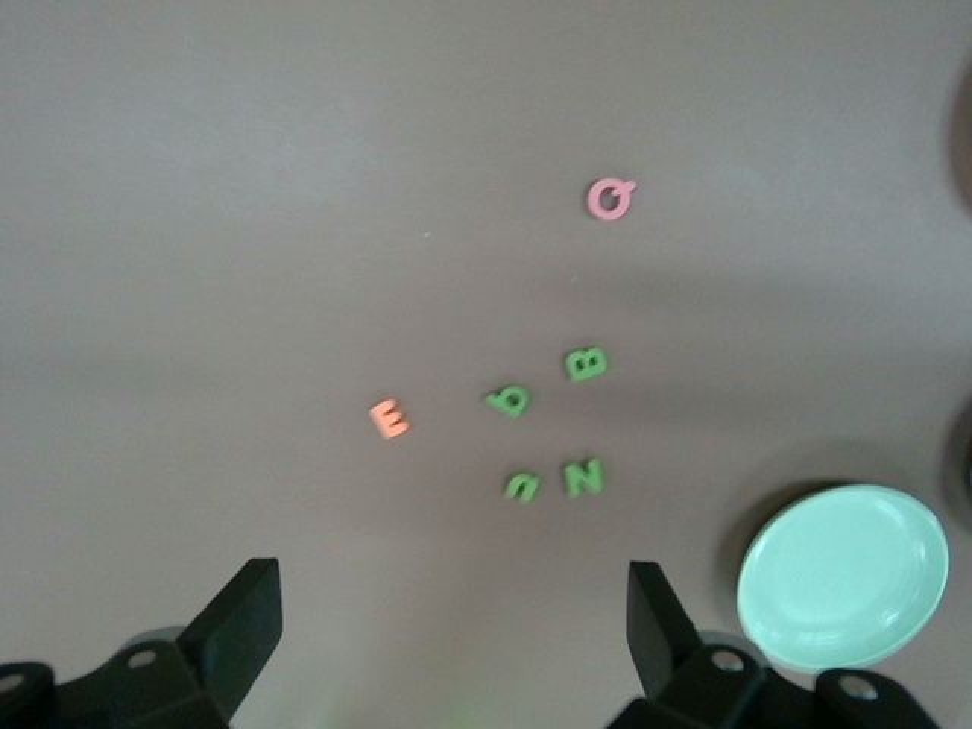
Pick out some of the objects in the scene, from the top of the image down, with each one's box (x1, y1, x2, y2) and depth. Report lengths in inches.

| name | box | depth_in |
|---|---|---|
| pink letter Q | [588, 178, 636, 220] | 18.4 |
| green letter | [565, 346, 608, 381] | 20.2 |
| green letter | [486, 384, 530, 418] | 20.4 |
| green letter | [563, 457, 603, 498] | 21.0 |
| green letter | [506, 472, 541, 503] | 21.2 |
| mint green plate | [737, 484, 948, 673] | 22.5 |

